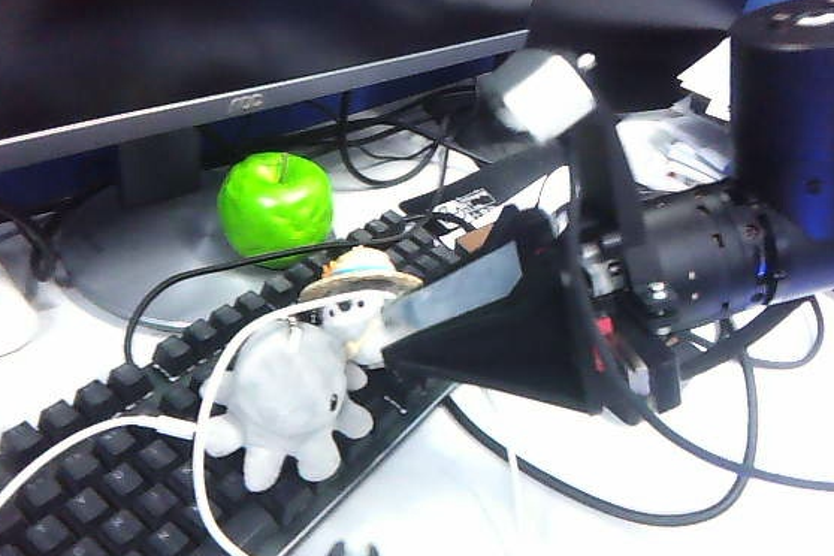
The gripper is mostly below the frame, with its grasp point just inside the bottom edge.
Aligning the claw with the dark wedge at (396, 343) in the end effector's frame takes 0.3 centimetres to the left and 8.1 centimetres down.
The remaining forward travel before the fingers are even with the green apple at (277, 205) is 36.1 centimetres.
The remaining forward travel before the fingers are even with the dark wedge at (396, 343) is 17.2 centimetres.
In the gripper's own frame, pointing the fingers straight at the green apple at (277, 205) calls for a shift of 9.1 centimetres to the left and 9.7 centimetres down.
